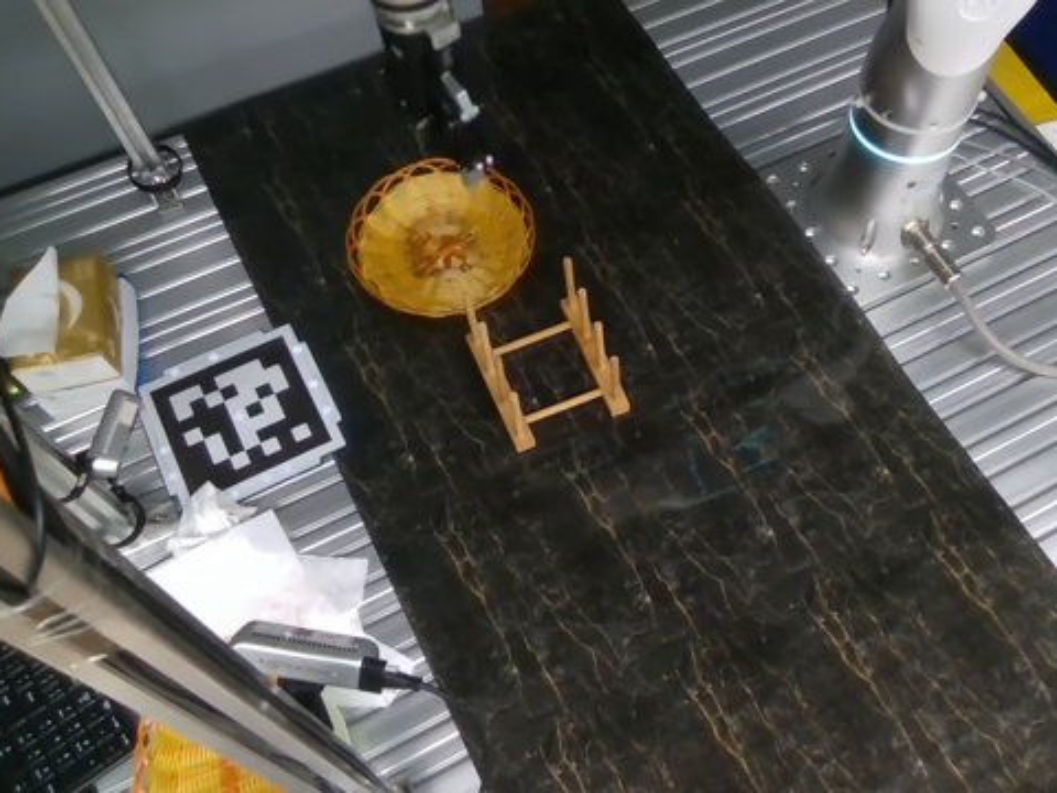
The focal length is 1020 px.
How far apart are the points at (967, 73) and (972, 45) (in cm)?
4.1
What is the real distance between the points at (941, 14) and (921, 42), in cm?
4.3
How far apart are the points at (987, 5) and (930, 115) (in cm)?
14.0
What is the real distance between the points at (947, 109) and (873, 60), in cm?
8.9
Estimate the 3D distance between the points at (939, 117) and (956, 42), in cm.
10.0
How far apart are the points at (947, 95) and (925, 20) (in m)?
0.105
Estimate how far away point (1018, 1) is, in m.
0.891
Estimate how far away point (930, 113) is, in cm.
101.3
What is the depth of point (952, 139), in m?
1.064
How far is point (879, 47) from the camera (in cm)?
100.2
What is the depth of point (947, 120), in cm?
102.5
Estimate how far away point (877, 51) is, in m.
1.008
